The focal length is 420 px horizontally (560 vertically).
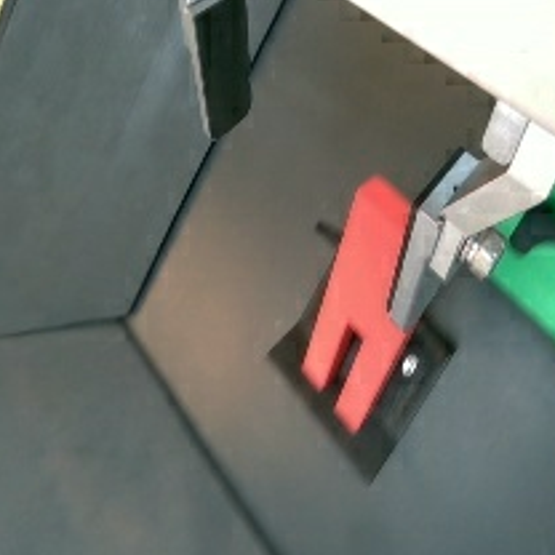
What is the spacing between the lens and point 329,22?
0.401 meters

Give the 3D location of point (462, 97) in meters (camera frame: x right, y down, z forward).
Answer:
(0.156, -0.114, 0.344)

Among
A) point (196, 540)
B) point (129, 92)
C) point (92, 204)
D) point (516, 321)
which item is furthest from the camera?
point (92, 204)

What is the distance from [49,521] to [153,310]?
18.4 centimetres

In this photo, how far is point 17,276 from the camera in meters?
0.465

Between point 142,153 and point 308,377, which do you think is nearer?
point 308,377

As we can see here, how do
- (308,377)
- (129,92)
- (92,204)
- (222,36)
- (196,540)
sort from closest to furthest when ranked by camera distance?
(222,36) < (308,377) < (196,540) < (129,92) < (92,204)

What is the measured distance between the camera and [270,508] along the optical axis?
408 millimetres

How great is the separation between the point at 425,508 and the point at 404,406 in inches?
2.58

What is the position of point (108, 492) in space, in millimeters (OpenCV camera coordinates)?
(-167, 159, 411)

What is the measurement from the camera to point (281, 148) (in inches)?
16.49

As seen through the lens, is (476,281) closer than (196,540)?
Yes

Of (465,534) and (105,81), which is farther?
(105,81)

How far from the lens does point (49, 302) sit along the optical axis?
1.573 ft

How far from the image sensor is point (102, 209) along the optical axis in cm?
45.5

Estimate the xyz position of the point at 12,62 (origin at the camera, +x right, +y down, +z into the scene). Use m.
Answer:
(-0.253, -0.154, 0.401)

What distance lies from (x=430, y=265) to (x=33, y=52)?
1.420 feet

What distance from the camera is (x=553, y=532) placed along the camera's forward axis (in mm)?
303

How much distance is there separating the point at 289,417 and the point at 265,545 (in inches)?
3.91

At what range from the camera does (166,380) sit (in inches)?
18.59

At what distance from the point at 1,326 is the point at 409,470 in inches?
17.89

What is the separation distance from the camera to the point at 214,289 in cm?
44.8

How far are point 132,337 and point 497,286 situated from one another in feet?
1.287
